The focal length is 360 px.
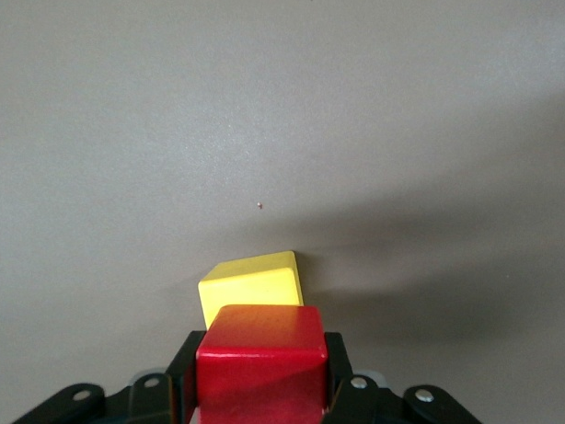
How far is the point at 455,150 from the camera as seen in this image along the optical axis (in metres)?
0.21

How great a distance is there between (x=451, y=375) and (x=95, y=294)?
0.785ft

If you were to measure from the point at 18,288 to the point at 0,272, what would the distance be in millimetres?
15

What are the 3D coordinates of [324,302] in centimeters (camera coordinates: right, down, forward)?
(2.7, 5.8, 22.7)

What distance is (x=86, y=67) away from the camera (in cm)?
21.8

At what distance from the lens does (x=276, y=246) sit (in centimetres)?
22.5

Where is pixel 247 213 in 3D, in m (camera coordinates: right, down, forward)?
(-0.022, 0.001, 0.223)

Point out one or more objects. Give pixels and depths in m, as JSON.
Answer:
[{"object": "yellow cube", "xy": [249, 284], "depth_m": 0.176}, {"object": "red block", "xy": [259, 360], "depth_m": 0.127}]

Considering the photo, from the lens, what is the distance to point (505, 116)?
0.692ft

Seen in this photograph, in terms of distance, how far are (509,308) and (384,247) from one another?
9.0 centimetres

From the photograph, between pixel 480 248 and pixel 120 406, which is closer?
pixel 120 406

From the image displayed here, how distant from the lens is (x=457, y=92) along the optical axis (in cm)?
21.1

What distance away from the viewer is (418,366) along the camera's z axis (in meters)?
0.23

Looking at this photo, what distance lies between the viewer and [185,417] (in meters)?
0.12

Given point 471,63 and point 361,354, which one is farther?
point 361,354

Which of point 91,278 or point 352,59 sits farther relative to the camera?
point 91,278

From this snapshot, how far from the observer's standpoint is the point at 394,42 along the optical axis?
0.21 meters

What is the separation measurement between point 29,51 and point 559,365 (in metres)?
0.39
